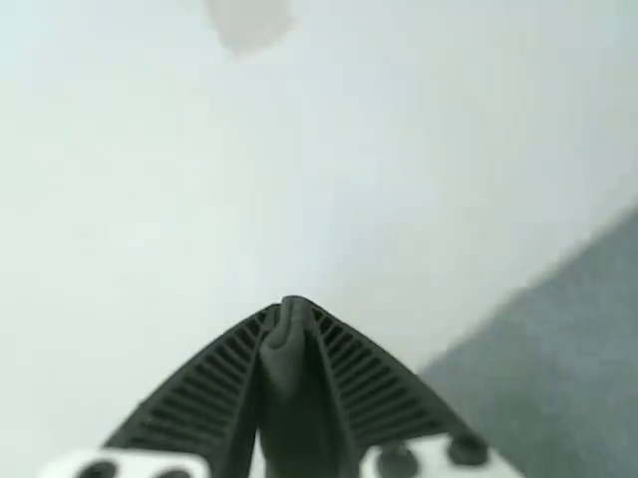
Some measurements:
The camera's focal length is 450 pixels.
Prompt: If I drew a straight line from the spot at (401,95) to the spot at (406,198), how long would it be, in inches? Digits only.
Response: 3.7

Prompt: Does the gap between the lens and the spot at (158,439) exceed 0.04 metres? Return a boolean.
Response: True

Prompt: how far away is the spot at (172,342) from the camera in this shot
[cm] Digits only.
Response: 41.4

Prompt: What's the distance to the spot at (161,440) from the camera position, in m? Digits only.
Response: 0.081

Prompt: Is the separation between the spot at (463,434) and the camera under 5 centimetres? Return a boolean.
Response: False

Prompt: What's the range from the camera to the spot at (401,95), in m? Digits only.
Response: 0.399

